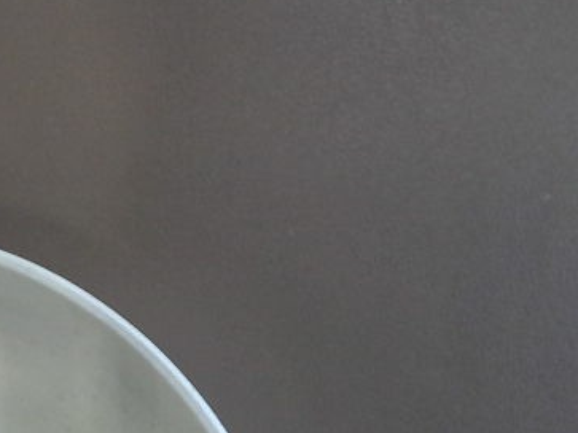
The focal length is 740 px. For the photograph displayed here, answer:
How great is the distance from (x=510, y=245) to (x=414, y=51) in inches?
2.09

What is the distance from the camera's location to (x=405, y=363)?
176 millimetres

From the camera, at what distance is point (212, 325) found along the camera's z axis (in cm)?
17.7

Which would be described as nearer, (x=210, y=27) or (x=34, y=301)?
(x=34, y=301)

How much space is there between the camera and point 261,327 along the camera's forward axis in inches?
6.96

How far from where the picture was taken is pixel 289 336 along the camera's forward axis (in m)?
0.176

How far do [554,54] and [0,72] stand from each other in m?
0.140

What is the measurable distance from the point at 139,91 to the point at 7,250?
0.172 feet

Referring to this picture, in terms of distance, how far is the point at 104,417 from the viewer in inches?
6.47

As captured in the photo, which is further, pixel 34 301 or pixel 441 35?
pixel 441 35

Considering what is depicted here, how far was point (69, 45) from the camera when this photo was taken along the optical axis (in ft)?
0.617

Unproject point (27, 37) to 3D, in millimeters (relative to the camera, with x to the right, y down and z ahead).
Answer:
(-68, -47, 188)

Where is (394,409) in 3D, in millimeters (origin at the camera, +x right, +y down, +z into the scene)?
(24, 45, 174)

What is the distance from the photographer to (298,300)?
17.8cm

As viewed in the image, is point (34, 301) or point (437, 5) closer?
point (34, 301)

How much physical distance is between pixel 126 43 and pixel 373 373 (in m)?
0.103

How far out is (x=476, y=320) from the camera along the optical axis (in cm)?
17.7

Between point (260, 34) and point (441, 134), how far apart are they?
5.2 cm

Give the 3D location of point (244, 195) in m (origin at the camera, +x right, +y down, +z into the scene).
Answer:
(-0.011, -0.005, 0.182)

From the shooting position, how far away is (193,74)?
18.7 centimetres

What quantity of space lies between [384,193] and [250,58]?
0.048m
